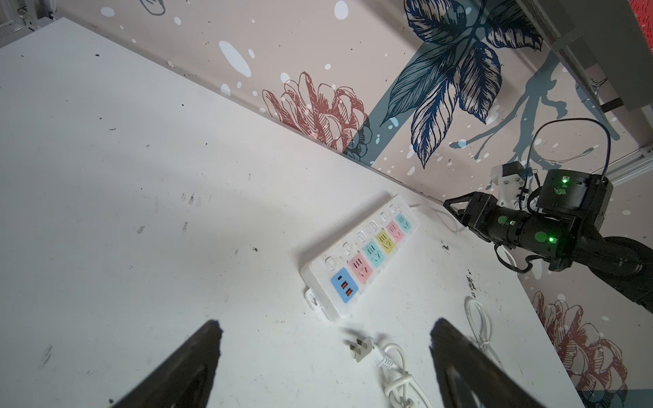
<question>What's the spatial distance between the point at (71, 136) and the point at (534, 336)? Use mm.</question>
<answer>929 mm</answer>
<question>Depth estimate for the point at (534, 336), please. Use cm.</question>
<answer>55.9 cm</answer>
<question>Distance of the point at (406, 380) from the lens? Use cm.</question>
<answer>27.1 cm</answer>
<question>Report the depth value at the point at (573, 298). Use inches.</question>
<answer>24.2 in</answer>
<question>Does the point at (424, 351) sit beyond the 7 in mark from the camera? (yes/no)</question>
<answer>yes</answer>
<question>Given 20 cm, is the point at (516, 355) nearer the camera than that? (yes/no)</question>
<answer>no</answer>
